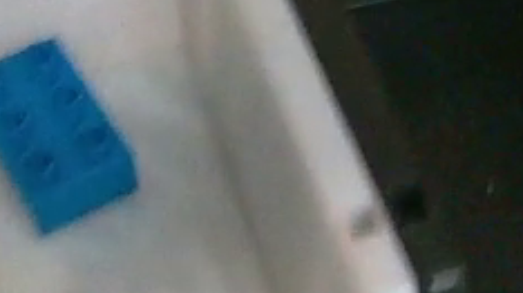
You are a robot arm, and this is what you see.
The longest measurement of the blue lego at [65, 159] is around 50 millimetres.
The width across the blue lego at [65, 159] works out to 30 millimetres.
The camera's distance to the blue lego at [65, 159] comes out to 235 millimetres.
